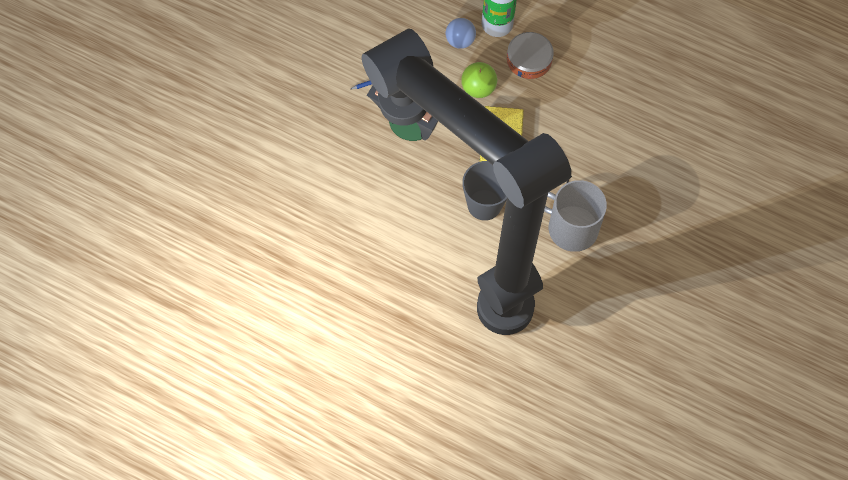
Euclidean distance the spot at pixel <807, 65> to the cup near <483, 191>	0.7 m
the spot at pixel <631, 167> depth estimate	2.7 m
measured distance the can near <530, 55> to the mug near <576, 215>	0.3 m
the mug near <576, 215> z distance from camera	2.6 m
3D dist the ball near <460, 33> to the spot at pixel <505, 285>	0.6 m
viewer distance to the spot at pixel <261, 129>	2.7 m
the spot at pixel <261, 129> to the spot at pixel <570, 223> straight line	0.6 m
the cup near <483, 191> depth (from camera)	2.6 m
